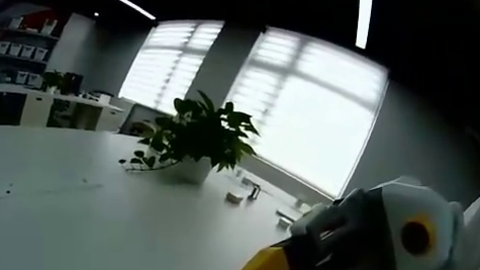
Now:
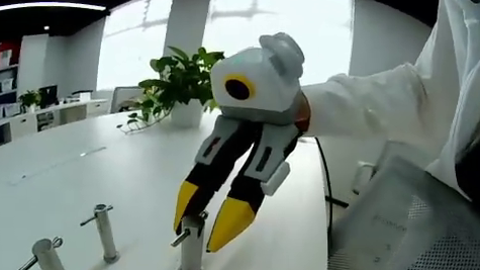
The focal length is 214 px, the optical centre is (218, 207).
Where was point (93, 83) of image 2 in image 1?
[116, 89]
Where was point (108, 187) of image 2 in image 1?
[93, 249]
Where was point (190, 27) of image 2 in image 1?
[225, 66]
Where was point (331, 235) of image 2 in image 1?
out of view
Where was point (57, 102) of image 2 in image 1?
[77, 93]
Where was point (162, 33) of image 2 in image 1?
[196, 64]
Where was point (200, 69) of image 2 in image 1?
[222, 123]
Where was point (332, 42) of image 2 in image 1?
[354, 122]
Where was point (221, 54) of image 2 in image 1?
[248, 118]
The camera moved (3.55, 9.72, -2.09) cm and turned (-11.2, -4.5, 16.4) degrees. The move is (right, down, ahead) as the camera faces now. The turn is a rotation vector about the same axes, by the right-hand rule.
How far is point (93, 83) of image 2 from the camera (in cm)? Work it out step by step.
Match in image 1: (116, 89)
Lens distortion: too large to triangulate
Estimated depth ≈ 322.3 cm
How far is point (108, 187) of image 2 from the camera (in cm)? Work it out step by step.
Match in image 1: (93, 249)
Lens distortion: too large to triangulate
Estimated depth ≈ 33.9 cm
